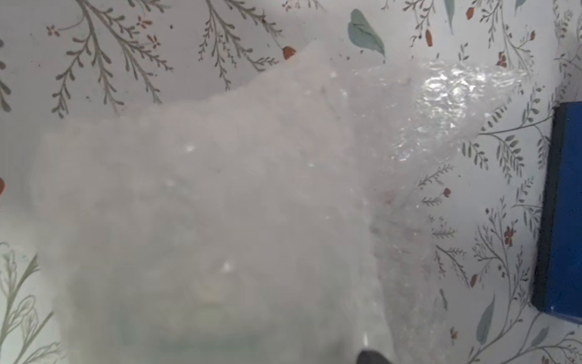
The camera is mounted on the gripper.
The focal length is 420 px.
From the lens, point (7, 216) is about 122mm away.
The depth of point (560, 266) is 369mm.
In the comparison between point (502, 195) and point (347, 28), the closer to the camera is point (347, 28).
Out of point (499, 112) and point (66, 252), closest to the camera is point (66, 252).
Measured point to point, point (499, 112) and point (560, 266) are 123mm apart.
